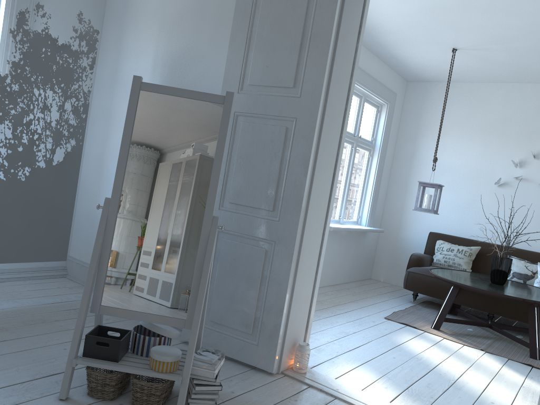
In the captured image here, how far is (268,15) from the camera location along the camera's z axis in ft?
9.04

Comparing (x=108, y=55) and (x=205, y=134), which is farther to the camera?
(x=108, y=55)

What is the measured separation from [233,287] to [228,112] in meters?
1.11

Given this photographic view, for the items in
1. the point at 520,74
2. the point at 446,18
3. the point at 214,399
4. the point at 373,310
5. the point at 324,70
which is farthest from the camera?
the point at 520,74

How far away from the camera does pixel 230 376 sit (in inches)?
102

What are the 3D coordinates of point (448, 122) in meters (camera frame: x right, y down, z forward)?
(2.35, -1.17, 6.16)

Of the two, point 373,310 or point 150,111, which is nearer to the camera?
point 150,111

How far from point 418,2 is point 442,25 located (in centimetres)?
52

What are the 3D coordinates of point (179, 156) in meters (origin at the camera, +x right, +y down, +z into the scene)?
(-0.43, -0.26, 2.22)

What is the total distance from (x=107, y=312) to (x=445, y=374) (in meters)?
2.33

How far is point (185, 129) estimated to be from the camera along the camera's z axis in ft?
7.32

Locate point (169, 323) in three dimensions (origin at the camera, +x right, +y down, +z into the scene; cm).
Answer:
(-47, 53, 219)

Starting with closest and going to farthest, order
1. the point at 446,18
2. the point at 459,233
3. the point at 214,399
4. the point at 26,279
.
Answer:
the point at 214,399, the point at 26,279, the point at 446,18, the point at 459,233

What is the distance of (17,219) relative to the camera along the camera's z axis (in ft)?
10.3

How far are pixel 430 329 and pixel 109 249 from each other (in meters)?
3.25

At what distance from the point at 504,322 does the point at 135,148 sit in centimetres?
472

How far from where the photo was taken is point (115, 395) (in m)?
2.14

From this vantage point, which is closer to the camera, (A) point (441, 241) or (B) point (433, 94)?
(A) point (441, 241)

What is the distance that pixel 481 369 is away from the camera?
3.47 m

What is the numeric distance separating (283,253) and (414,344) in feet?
5.87

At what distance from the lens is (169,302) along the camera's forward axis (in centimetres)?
220

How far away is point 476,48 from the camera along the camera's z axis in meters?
4.79

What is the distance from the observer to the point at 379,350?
3.50 m
